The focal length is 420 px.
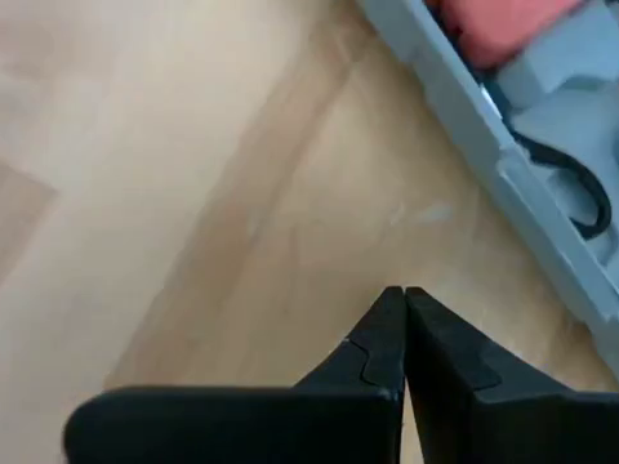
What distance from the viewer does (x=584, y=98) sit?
0.111 metres

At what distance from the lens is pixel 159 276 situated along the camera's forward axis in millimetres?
103

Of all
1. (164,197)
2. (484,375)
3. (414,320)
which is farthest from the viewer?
(164,197)

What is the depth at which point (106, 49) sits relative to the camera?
103 millimetres

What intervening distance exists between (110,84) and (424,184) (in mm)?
83

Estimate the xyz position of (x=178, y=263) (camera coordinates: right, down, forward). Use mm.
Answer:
(-31, 8, 104)

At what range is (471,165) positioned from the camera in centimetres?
11.6

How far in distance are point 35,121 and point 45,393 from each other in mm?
60

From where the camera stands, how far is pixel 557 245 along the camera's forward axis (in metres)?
0.101

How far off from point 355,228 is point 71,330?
0.232ft

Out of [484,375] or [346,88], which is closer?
[484,375]

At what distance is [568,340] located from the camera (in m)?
0.119

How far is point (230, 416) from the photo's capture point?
0.118 feet

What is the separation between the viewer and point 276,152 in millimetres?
110

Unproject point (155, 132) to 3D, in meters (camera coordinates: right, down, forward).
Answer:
(-0.037, -0.024, 0.104)

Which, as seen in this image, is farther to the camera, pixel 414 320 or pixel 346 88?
pixel 346 88

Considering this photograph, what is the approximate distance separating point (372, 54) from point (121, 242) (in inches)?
3.21

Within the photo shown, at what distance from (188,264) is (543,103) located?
103mm

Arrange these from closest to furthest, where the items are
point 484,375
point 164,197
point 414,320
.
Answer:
point 484,375 → point 414,320 → point 164,197

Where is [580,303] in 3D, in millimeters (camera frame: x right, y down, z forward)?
(75, 20, 107)

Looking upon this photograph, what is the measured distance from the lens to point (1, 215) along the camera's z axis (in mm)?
98

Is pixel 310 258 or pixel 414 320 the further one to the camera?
pixel 310 258

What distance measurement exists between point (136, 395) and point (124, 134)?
0.081 metres
